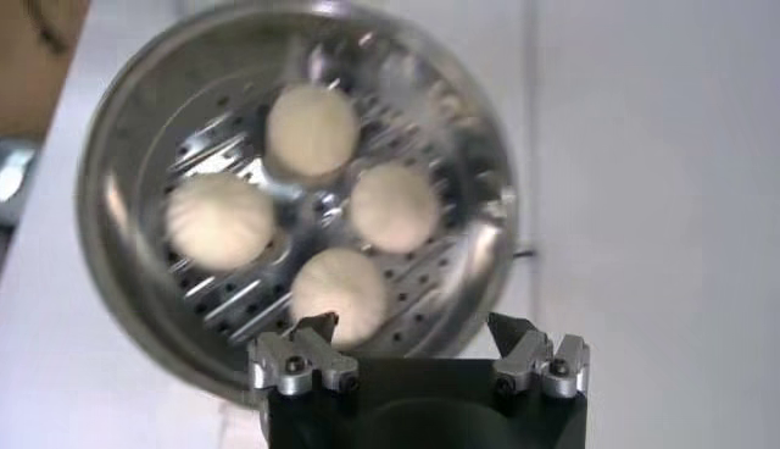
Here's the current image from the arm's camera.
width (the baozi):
3.0 inches
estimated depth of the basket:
10.4 inches
